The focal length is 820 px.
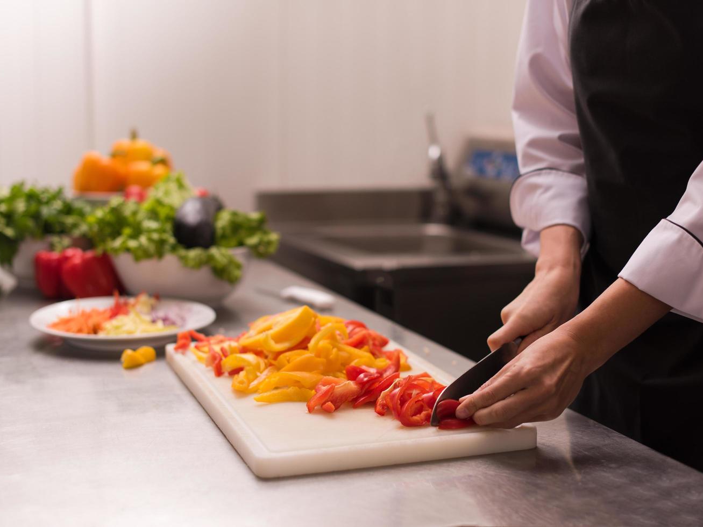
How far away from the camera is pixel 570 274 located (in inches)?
44.3

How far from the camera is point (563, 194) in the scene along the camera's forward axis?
1.26 meters

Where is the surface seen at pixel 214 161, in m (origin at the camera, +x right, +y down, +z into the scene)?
(-0.44, -0.33, 2.63)

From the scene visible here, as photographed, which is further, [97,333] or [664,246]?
[97,333]

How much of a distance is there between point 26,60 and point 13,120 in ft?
0.60

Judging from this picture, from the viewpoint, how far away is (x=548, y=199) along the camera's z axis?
1259 millimetres

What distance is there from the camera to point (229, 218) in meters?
1.57

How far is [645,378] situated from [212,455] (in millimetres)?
636

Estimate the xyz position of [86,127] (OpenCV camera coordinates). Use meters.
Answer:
(-0.82, -0.42, 2.52)

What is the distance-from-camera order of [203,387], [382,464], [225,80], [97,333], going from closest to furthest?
[382,464] < [203,387] < [97,333] < [225,80]

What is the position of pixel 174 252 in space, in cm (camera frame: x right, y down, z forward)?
(-32, -2, 148)

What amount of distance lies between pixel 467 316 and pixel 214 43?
120cm

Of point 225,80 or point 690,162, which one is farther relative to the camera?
point 225,80

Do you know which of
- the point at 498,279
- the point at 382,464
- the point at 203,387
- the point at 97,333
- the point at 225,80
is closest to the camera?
the point at 382,464

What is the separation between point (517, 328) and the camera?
101 cm

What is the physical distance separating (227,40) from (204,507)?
6.87 ft

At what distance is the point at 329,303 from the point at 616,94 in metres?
0.66

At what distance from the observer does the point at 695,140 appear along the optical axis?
106 cm

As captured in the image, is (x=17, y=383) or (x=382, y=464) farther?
(x=17, y=383)

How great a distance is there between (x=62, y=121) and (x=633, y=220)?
1.89 metres

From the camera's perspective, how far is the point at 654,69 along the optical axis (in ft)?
3.54

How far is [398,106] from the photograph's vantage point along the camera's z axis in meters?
2.83

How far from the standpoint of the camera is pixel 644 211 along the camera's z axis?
113cm
